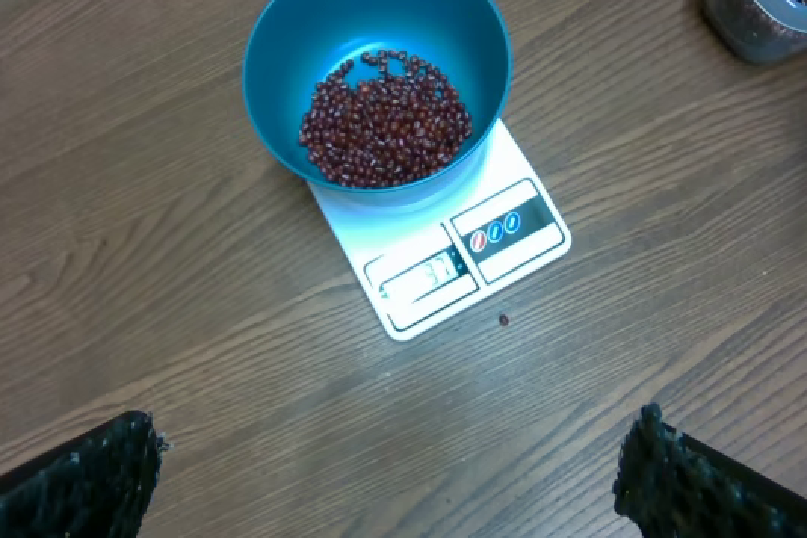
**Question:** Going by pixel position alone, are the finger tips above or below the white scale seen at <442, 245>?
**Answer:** below

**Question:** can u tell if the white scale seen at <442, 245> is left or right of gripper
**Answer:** right

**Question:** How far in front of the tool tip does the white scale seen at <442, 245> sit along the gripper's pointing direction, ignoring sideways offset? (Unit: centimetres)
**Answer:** 26.0 centimetres

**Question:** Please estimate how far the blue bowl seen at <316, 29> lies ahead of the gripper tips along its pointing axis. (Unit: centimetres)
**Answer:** 32.0 centimetres

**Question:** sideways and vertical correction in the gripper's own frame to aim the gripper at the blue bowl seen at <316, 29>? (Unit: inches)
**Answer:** 2.3 inches left / 2.8 inches up

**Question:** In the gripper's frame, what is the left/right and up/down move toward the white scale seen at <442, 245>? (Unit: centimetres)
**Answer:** 3.2 centimetres right / 7.2 centimetres down

